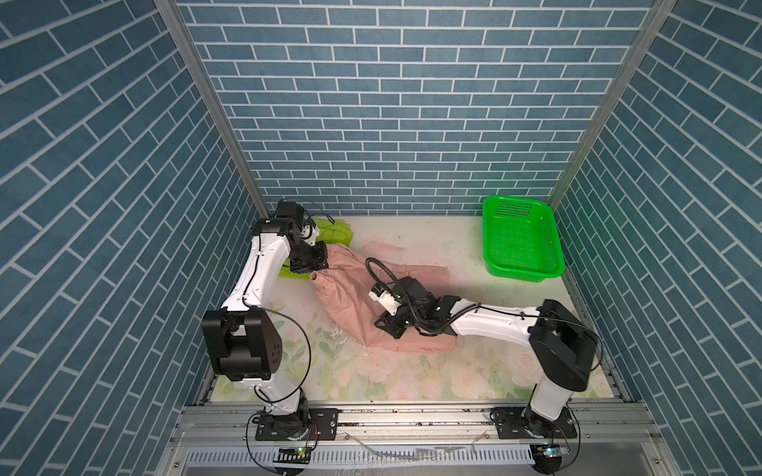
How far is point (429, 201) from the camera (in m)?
1.237
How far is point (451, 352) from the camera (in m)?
0.873
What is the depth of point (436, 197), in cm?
121.5
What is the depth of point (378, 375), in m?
0.839
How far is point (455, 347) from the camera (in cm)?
87.1
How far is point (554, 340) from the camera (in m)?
0.469
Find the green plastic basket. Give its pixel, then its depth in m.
(522, 236), 1.182 m
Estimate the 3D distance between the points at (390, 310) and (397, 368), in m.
0.211
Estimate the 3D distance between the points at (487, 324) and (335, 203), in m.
0.879
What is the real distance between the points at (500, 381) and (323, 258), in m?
0.603
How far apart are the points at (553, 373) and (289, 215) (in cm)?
61.7
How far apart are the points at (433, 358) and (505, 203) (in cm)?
69.6
